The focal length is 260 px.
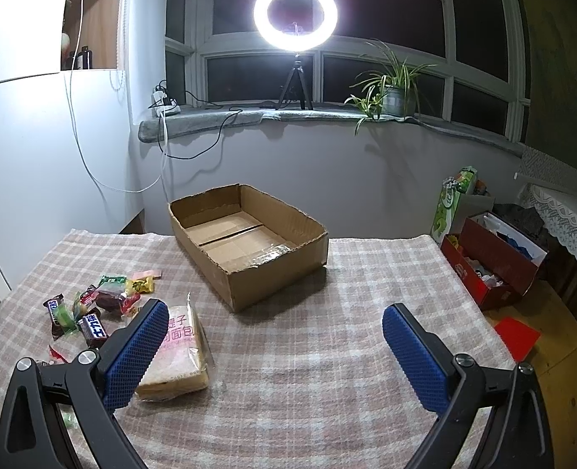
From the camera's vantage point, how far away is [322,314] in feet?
1.025

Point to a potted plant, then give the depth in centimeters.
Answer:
(396,90), 64.6 centimeters

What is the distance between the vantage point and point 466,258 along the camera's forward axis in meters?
0.689

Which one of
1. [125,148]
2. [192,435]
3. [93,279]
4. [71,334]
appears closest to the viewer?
[192,435]

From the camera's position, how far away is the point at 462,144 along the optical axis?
0.743m

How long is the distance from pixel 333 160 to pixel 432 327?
2.034 feet

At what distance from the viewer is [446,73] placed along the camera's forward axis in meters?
1.216

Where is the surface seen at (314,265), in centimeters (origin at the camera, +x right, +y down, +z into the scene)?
(3.8, 4.3, 36.6)

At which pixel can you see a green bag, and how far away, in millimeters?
[451, 208], 782 millimeters

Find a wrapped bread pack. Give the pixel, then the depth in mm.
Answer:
(184, 355), 209 mm

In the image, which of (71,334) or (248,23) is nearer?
(71,334)

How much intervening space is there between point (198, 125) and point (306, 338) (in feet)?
2.316

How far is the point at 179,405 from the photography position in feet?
0.631

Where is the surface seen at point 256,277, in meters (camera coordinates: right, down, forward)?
(-0.037, 0.050, 0.298)

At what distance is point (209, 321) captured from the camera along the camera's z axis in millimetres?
295

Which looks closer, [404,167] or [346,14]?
[404,167]

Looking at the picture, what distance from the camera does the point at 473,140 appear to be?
28.86 inches

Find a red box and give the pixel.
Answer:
[495,271]

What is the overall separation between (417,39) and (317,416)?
73.58 inches

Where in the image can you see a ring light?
[295, 10]

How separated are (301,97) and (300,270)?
634 millimetres

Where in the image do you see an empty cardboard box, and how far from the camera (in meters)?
(272, 267), 0.306 meters

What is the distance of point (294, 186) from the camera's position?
0.832 metres
